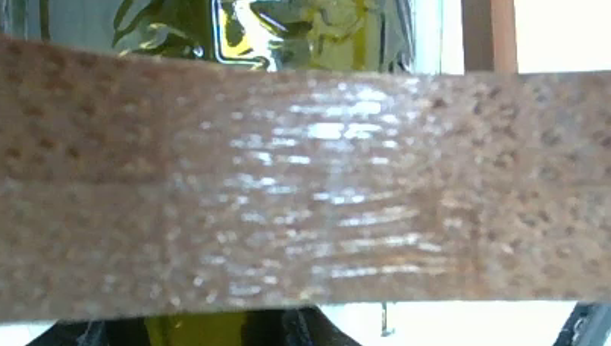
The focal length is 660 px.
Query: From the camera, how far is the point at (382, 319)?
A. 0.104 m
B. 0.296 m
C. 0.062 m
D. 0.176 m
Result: B. 0.296 m
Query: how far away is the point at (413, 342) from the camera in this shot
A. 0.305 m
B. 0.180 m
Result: A. 0.305 m
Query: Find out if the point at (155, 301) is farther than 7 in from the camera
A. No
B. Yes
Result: A. No
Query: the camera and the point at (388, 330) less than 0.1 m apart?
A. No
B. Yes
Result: A. No
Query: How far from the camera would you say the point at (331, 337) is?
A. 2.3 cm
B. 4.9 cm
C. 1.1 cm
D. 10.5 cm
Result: D. 10.5 cm
